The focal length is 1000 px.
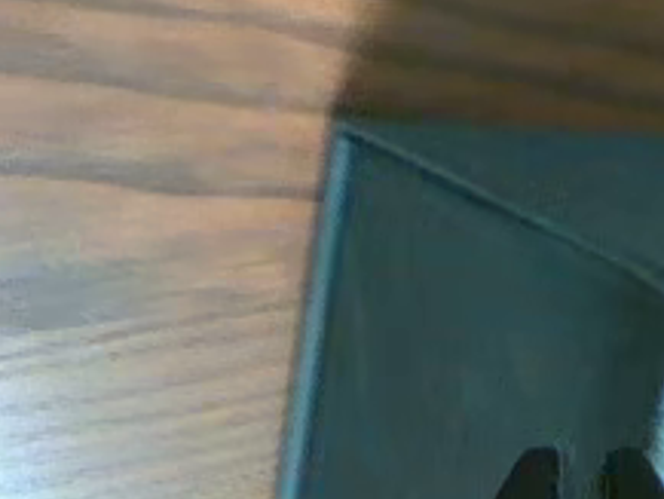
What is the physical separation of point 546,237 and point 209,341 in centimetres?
7.1

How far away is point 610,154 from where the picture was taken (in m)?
0.175

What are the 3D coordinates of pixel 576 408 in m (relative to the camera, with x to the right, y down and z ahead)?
(0.029, 0.019, 0.117)

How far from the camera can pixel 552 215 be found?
0.125 meters

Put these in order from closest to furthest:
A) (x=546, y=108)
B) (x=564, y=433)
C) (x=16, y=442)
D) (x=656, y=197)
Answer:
(x=564, y=433) → (x=656, y=197) → (x=16, y=442) → (x=546, y=108)

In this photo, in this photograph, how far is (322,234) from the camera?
17.5 centimetres

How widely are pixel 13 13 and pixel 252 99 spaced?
36mm

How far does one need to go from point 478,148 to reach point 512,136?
0.020 metres

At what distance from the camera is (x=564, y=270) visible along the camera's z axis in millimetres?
117

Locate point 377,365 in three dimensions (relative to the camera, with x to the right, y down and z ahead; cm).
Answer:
(0.8, 1.8, 16.0)

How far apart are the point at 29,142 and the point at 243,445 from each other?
0.065 meters

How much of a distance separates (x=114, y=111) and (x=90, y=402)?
4.6 cm

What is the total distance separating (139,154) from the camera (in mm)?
157

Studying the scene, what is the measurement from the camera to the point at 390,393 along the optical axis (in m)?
0.157

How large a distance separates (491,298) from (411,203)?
0.93 inches

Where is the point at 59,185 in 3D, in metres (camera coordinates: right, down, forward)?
(-0.037, -0.010, 0.154)

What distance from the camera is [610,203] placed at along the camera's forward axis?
135 millimetres

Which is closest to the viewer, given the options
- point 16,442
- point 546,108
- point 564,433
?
point 564,433

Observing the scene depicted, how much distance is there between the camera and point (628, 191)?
5.64 inches

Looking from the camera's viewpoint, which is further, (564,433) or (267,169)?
(267,169)

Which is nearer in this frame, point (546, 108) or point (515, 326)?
point (515, 326)

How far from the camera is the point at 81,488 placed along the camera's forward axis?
17.2 centimetres
